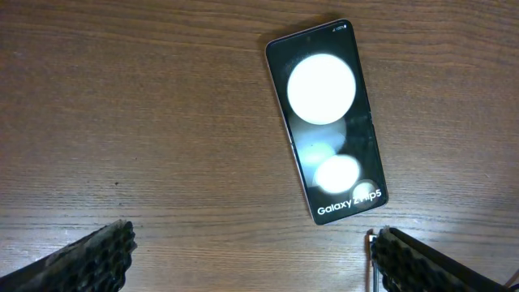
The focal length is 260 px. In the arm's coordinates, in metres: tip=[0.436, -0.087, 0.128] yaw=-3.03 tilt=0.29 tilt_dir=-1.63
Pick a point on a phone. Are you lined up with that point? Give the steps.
Phone: pixel (312, 57)
Going straight down, the gripper lands at: (251, 158)
Error right in the picture ≈ 0.048 m
Error up in the picture ≈ 0.083 m
Picture right, in the arm's axes = (cos(yaw), sin(yaw)) = (cos(-3.03), sin(-3.03)) = (-0.994, -0.111)
Picture up, in the arm's axes = (-sin(yaw), cos(yaw)) = (0.111, -0.994)
Move = error right × picture right + error up × picture up = 0.048 × (-0.994, -0.111) + 0.083 × (0.111, -0.994) = (-0.038, -0.088) m
Goal = tip + move = (0.436, -0.087) + (-0.038, -0.088) = (0.398, -0.175) m
Length of the move = √((-0.038)² + (-0.088)²) = 0.096 m
Lined up (within 0.02 m)? 0.096 ≥ 0.02, so no
